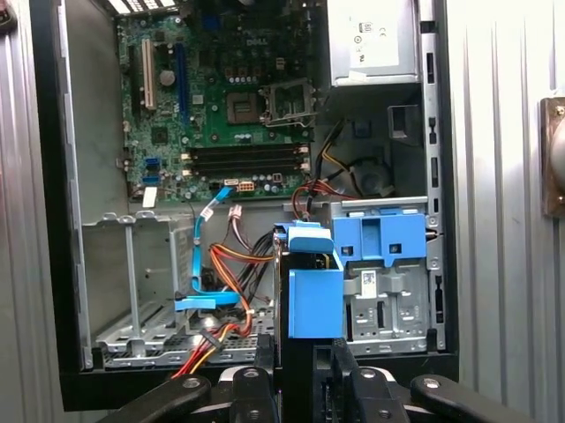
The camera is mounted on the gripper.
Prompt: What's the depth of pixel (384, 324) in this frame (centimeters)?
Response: approximately 31.8 centimeters

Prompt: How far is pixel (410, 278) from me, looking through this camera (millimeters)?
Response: approximately 316 millimeters

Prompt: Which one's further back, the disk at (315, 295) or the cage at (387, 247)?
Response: the cage

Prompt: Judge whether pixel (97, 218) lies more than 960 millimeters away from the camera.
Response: no

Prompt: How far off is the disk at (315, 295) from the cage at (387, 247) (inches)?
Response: approximately 7.8 inches

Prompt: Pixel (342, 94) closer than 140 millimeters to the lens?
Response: no

